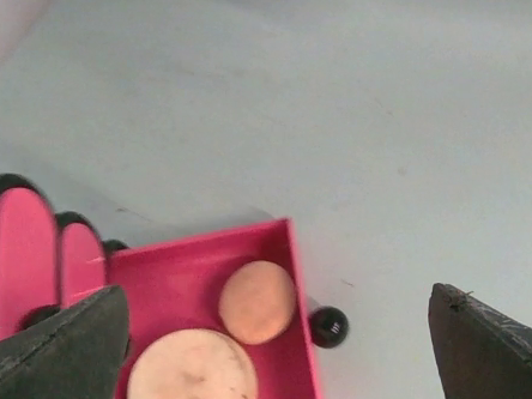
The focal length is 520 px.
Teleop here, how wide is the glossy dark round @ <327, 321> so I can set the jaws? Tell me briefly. 27 mm wide.
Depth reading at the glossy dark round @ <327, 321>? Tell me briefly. Depth: 365 mm.
